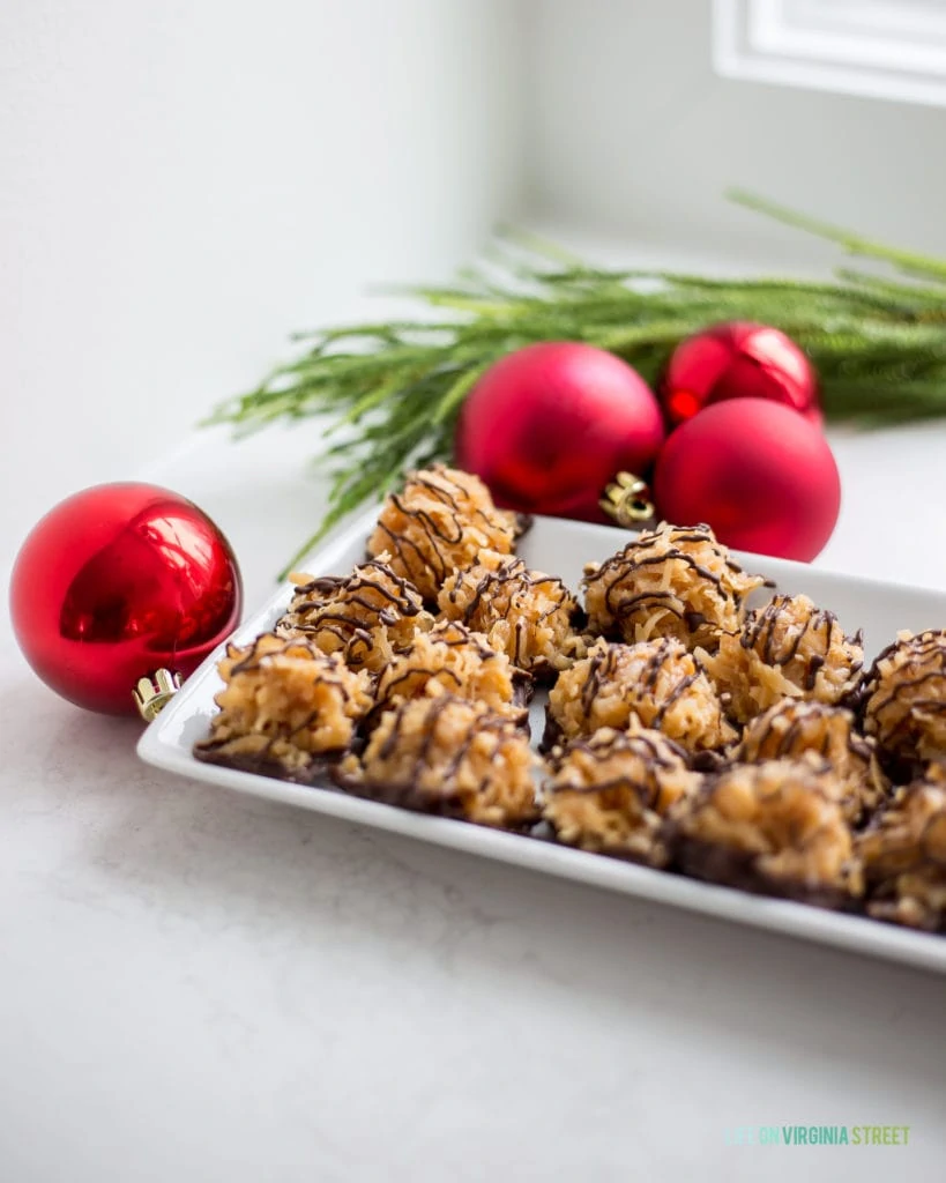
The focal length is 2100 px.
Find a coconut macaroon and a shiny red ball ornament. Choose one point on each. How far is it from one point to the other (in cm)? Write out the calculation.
Coconut macaroon: at (449, 763), depth ≈ 49.0 cm
Shiny red ball ornament: at (121, 592), depth ≈ 54.6 cm
Gap in the image plane ≈ 9.5 cm
Depth gap = 54.6 − 49.0 = 5.6 cm
Distance = √(gap in the image plane² + depth gap²) = √(9.5² + 5.6²) = 11.0 cm
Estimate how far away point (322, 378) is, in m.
0.68
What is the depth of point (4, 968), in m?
0.50
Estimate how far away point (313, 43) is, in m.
0.73
